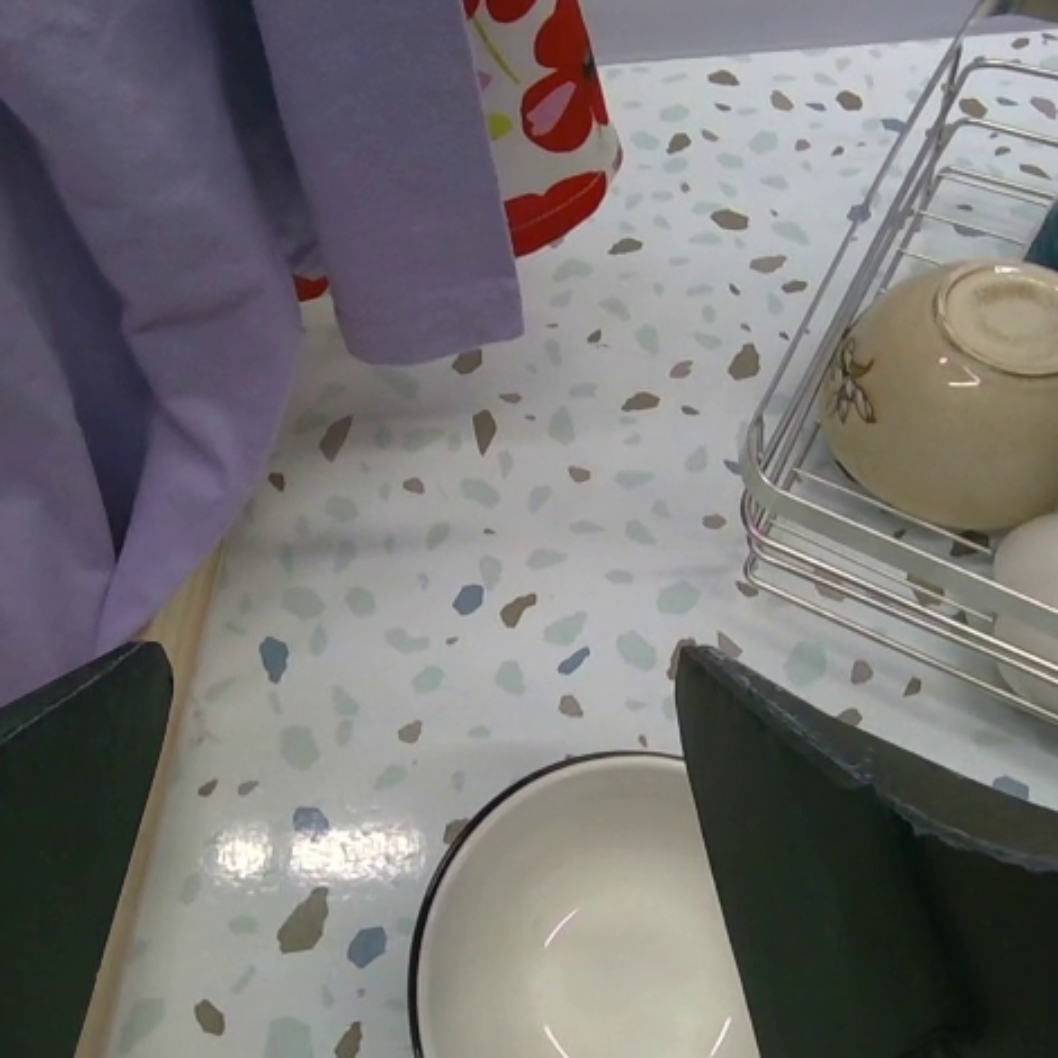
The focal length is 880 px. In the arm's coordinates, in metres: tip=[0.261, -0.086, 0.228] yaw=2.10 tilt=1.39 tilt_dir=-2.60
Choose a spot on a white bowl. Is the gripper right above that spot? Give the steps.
White bowl: pixel (572, 939)
Spot straight below the gripper: (471, 822)
Error right in the picture ≈ 0.027 m
Error up in the picture ≈ -0.026 m
Picture right, in the arm's axes = (cos(yaw), sin(yaw)) = (cos(2.10), sin(2.10)) = (-0.505, 0.863)
Picture up, in the arm's axes = (-sin(yaw), cos(yaw)) = (-0.863, -0.505)
Move = error right × picture right + error up × picture up = 0.027 × (-0.505, 0.863) + (-0.026) × (-0.863, -0.505) = (0.009, 0.036) m
Target = tip + move = (0.261, -0.086) + (0.009, 0.036) = (0.270, -0.050) m
Length of the move = √(0.009² + 0.036²) = 0.037 m
Lined up (within 0.02 m)? 0.037 ≥ 0.02, so no
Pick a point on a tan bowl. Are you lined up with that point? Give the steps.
Tan bowl: pixel (973, 383)
Spot straight below the gripper: (471, 822)
Error right in the picture ≈ 0.187 m
Error up in the picture ≈ 0.155 m
Picture right, in the arm's axes = (cos(yaw), sin(yaw)) = (cos(2.10), sin(2.10)) = (-0.505, 0.863)
Picture up, in the arm's axes = (-sin(yaw), cos(yaw)) = (-0.863, -0.505)
Move = error right × picture right + error up × picture up = 0.187 × (-0.505, 0.863) + 0.155 × (-0.863, -0.505) = (-0.228, 0.083) m
Target = tip + move = (0.261, -0.086) + (-0.228, 0.083) = (0.033, -0.003) m
Length of the move = √((-0.228)² + 0.083²) = 0.243 m
Lined up (within 0.02 m)? 0.243 ≥ 0.02, so no
